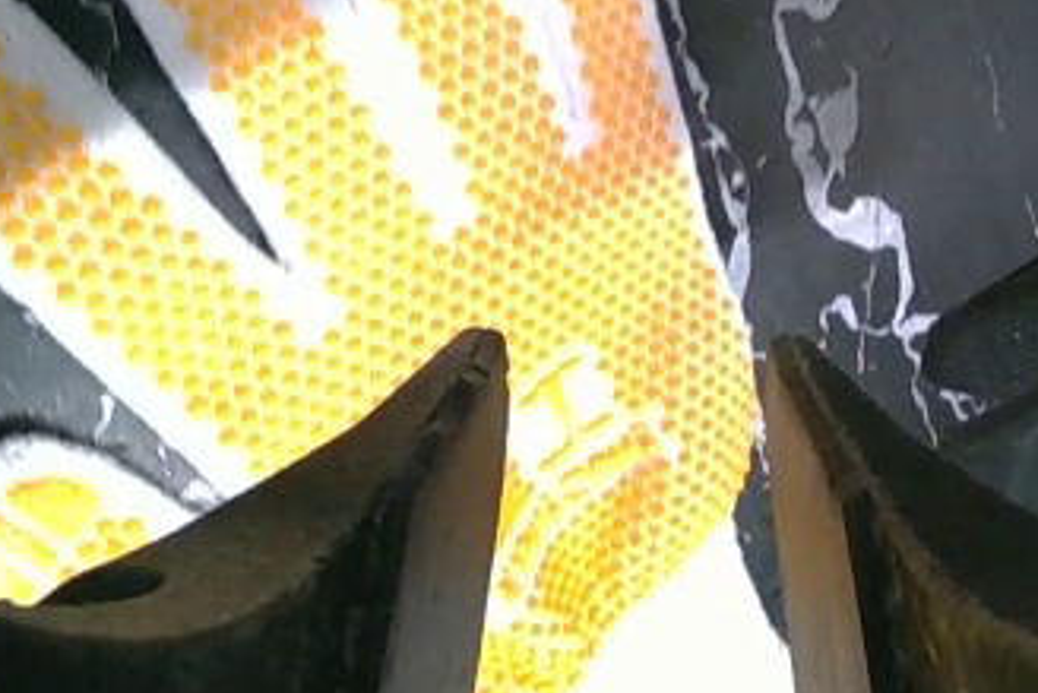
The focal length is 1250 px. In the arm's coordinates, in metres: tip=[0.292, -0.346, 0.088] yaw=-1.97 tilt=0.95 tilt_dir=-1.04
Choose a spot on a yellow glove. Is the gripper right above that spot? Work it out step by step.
Yellow glove: at (444, 121)
Where the gripper would land: (369, 265)
Gap right in the picture ≈ 0.013 m
Gap up in the picture ≈ 0.023 m
Picture right, in the arm's axes = (cos(yaw), sin(yaw)) = (cos(-1.97), sin(-1.97)) = (-0.389, -0.921)
Picture up, in the arm's axes = (-sin(yaw), cos(yaw)) = (0.921, -0.389)
Move = gap right × picture right + gap up × picture up = 0.013 × (-0.389, -0.921) + 0.023 × (0.921, -0.389) = (0.016, -0.021) m
New position = tip + move = (0.292, -0.346) + (0.016, -0.021) = (0.308, -0.367) m
Distance to move = √(0.016² + (-0.021)²) = 0.026 m
Lined up (within 0.02 m)? 0.026 ≥ 0.02, so no
